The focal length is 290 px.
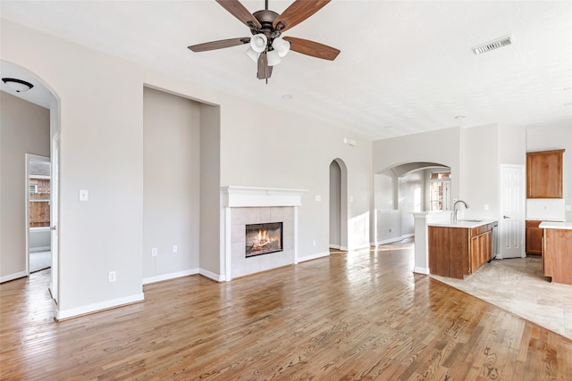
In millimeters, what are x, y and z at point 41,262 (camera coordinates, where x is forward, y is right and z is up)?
(5660, -4811, -1425)

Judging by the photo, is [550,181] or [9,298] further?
[550,181]

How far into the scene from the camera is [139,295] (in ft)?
11.9

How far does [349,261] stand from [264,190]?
7.83ft

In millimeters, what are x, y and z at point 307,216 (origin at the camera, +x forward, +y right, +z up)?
(6023, 459, -543)

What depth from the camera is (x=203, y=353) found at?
2.42 meters

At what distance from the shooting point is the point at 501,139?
20.4ft

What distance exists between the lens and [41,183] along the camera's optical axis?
23.2 ft

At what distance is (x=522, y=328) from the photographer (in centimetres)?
288

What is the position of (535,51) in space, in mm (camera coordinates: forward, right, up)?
(3170, 2754, 1537)

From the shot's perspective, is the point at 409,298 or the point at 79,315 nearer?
the point at 79,315

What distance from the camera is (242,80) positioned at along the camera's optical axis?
13.5 ft

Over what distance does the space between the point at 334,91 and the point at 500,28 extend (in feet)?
7.12

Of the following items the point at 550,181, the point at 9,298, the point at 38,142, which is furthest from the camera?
the point at 550,181

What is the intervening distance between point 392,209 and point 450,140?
2.78 m

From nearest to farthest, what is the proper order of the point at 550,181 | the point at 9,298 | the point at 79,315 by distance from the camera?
the point at 79,315, the point at 9,298, the point at 550,181

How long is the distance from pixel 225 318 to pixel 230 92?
130 inches

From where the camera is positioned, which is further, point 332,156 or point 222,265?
point 332,156

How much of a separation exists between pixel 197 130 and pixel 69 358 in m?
3.53

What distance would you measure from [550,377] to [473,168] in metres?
5.23

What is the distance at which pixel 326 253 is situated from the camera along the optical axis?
6.41 m

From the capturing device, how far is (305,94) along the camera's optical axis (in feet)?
15.2

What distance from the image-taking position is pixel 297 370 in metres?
2.19
